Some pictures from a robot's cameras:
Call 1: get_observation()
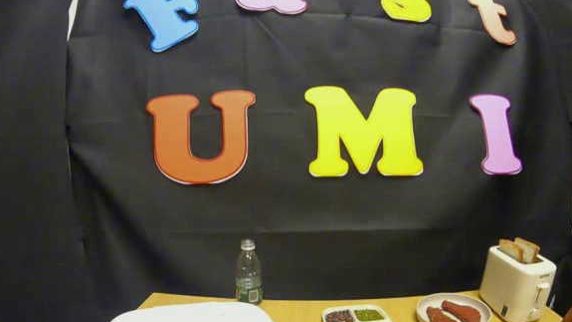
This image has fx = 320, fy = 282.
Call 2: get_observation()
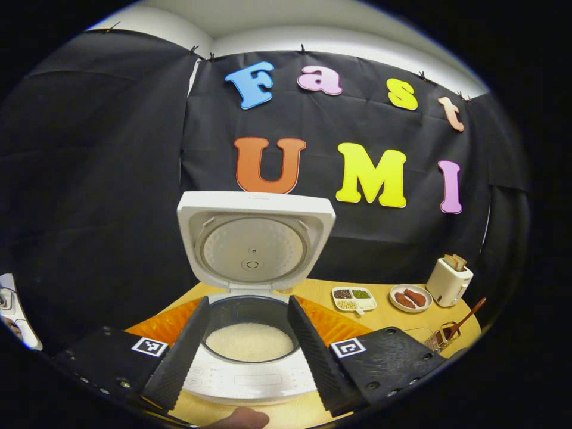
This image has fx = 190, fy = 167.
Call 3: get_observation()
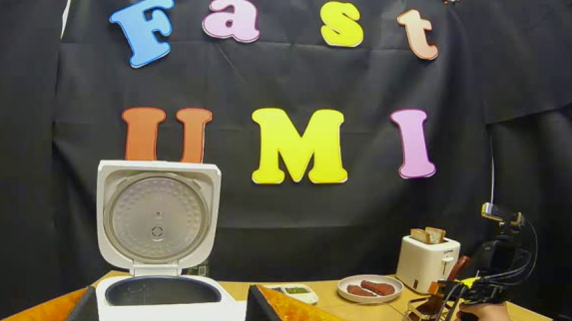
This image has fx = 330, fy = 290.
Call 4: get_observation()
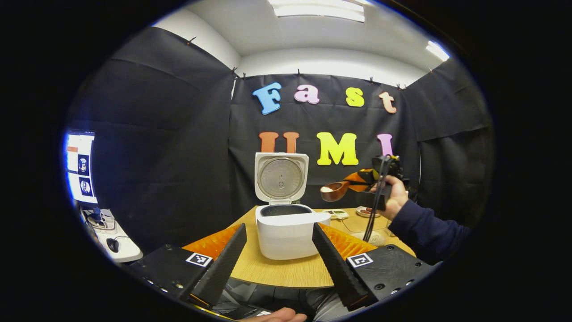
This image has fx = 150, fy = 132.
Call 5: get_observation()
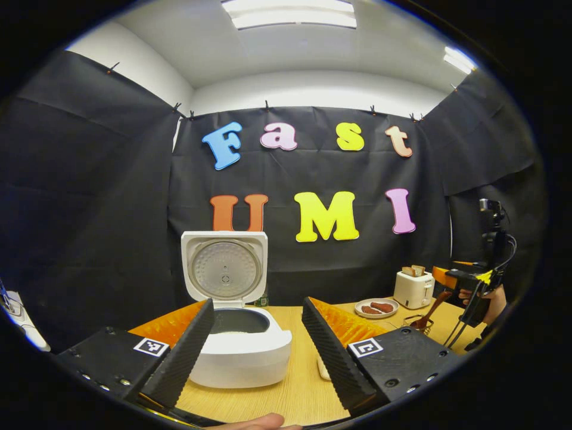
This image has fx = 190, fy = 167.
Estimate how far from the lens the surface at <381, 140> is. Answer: That's 112.6 centimeters.
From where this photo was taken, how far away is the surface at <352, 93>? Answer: Maybe 146.5 centimeters.
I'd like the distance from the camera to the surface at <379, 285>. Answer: Depth: 93.7 centimeters.
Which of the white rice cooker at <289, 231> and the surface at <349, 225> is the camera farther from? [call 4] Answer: The surface at <349, 225>, I'd say.
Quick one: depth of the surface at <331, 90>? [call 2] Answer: Around 75.8 centimeters.
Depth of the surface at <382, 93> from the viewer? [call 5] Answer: The surface at <382, 93> sits about 141.2 centimeters away.
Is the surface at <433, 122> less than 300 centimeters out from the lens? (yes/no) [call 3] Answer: yes
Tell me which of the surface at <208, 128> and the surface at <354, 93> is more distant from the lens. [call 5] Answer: That would be the surface at <354, 93>.
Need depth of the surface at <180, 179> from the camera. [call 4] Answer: It's 70.5 centimeters away.
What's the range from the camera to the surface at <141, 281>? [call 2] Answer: 63.9 centimeters.
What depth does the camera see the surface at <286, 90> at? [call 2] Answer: It's 77.1 centimeters away.
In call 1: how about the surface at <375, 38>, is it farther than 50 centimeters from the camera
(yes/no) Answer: yes
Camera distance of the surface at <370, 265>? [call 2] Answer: Estimated at 82.9 centimeters.
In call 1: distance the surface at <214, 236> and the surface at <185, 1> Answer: My estimate is 90.3 centimeters.
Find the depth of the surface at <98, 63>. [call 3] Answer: Looks like 101.5 centimeters.
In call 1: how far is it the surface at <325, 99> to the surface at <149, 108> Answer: They're about 54.0 centimeters apart.
